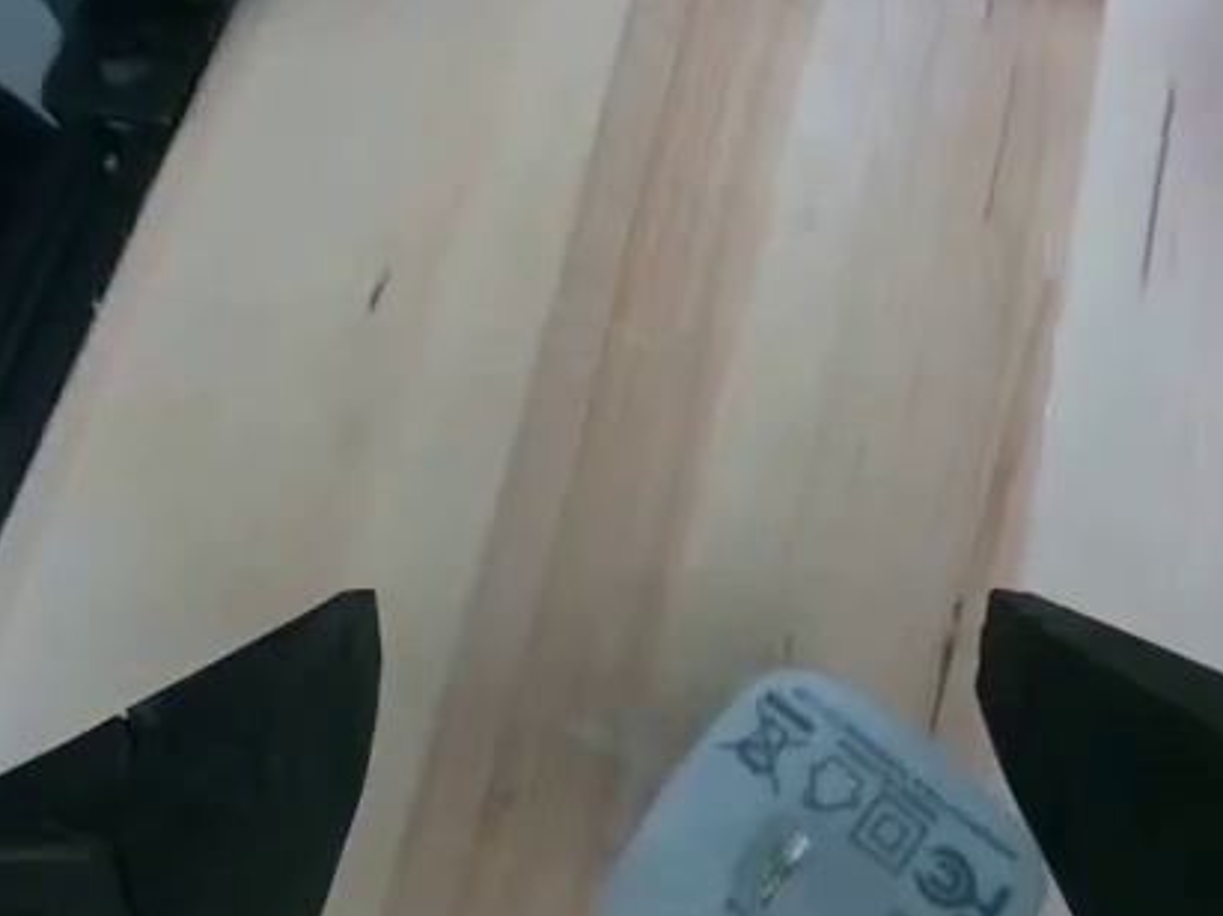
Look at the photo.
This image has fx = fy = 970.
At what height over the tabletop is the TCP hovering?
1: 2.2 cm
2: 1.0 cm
1

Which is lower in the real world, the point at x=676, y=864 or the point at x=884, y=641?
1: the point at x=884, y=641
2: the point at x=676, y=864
1

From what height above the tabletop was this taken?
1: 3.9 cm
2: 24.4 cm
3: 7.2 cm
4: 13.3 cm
4

